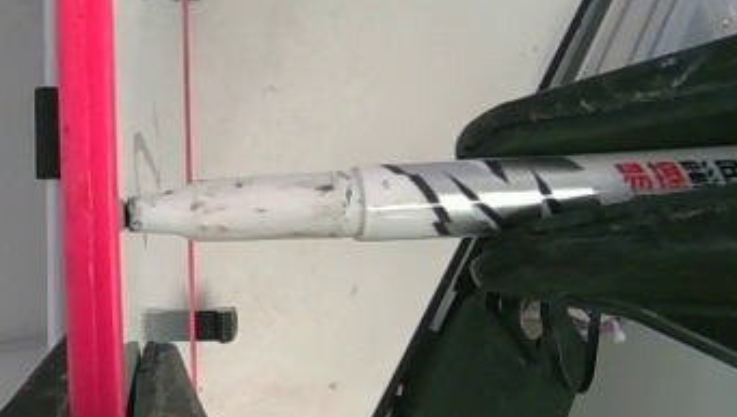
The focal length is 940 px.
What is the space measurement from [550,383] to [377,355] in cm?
17.4

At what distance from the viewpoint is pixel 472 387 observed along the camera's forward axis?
0.580 metres

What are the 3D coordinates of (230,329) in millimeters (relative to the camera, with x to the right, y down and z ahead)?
(-61, 53, 409)

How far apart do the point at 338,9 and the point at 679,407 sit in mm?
484

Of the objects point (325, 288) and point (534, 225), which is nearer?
point (534, 225)

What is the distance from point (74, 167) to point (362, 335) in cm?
42.1

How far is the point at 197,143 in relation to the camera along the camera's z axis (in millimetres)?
417

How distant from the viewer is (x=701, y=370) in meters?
0.835

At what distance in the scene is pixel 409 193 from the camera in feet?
0.393

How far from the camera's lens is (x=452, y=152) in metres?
0.567

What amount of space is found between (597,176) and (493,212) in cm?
1.3

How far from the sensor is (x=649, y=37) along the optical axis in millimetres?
756

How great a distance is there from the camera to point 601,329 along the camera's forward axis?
70.5cm

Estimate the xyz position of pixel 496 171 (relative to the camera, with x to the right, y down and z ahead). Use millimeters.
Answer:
(15, -4, 123)

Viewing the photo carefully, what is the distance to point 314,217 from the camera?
0.117m

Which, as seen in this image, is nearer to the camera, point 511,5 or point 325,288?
point 325,288

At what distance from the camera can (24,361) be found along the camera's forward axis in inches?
13.74

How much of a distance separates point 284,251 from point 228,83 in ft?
0.288

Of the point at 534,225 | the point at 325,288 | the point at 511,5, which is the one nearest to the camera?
the point at 534,225

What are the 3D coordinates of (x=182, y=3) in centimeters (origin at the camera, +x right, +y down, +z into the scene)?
(-8.1, -9.0, 40.5)

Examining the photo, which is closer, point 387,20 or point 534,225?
point 534,225

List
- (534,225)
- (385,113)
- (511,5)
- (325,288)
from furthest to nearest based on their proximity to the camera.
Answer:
(511,5), (385,113), (325,288), (534,225)
